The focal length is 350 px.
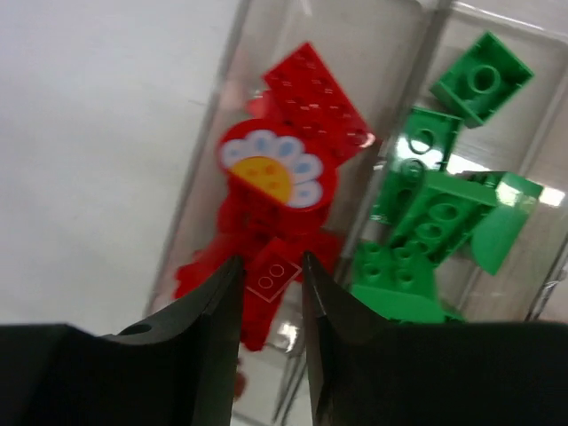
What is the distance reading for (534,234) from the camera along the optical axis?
0.651 feet

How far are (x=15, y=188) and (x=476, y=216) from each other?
0.961ft

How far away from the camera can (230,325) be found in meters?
0.102

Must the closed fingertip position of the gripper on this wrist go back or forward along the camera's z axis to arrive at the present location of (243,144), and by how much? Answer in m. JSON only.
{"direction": "forward", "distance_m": 0.027}

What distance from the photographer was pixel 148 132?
0.226 metres

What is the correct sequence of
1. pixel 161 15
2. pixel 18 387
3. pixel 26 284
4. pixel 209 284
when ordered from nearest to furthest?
pixel 18 387 < pixel 209 284 < pixel 161 15 < pixel 26 284

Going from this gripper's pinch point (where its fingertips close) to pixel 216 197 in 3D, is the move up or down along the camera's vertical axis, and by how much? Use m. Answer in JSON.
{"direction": "up", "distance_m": 0.031}

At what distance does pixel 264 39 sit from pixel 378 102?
0.078 meters

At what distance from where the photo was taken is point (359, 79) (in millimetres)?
202

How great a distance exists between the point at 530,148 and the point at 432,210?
0.257 feet

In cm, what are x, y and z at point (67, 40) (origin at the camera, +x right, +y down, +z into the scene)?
(-14.2, -11.4, 22.6)

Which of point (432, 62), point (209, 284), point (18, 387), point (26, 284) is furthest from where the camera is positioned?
point (26, 284)

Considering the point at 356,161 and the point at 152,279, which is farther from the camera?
the point at 152,279

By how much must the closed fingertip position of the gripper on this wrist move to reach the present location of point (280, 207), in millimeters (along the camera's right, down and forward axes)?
(2, -23, 20)

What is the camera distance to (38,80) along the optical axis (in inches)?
9.16

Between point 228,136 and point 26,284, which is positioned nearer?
point 228,136

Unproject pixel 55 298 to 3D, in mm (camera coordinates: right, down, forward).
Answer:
(-167, 60, 251)

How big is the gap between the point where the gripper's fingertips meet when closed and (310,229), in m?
0.044

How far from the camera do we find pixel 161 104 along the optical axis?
222 mm

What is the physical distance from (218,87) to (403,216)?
5.29 inches

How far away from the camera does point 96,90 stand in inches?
8.96

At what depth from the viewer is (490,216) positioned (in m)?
0.169

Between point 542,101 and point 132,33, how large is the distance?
24.4cm

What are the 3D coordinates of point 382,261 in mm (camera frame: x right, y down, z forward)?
(50, 24, 181)

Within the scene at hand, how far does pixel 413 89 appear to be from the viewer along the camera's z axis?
0.195 meters

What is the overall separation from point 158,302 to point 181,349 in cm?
20.0

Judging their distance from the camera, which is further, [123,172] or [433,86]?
[123,172]
